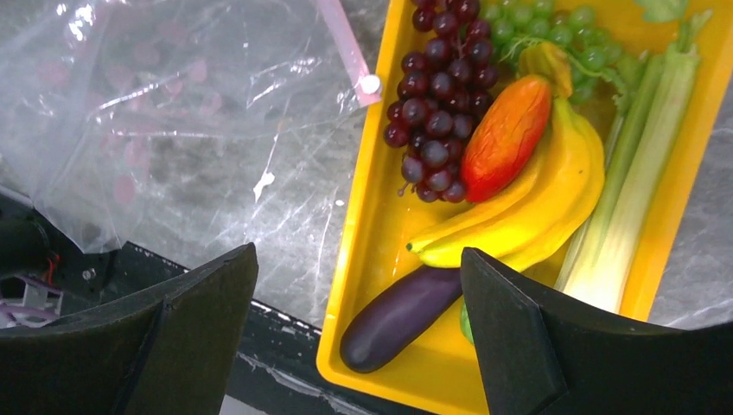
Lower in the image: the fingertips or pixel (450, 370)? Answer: pixel (450, 370)
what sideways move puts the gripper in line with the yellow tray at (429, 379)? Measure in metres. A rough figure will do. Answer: 0.06 metres to the right
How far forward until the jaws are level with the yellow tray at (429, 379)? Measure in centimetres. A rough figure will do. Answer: 2 centimetres
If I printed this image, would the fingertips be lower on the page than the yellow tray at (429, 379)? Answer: no
